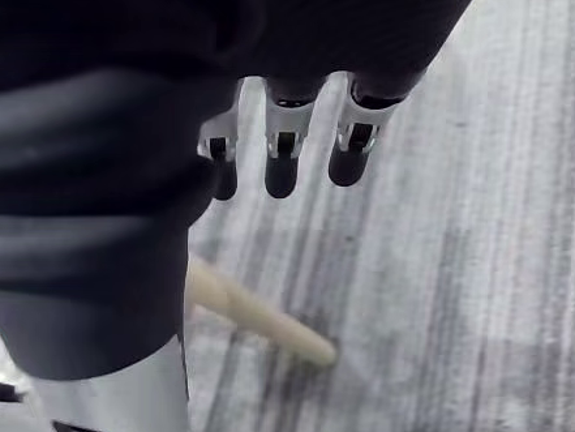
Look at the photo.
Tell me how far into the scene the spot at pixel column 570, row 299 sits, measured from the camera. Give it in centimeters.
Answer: 31.8
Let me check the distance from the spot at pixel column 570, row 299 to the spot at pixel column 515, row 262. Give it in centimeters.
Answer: 4.3
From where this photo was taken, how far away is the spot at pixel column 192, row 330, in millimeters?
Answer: 452
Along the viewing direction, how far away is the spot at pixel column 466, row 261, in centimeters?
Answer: 35.9
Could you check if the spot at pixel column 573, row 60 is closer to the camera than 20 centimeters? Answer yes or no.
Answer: No.
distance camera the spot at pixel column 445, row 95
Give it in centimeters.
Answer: 44.0
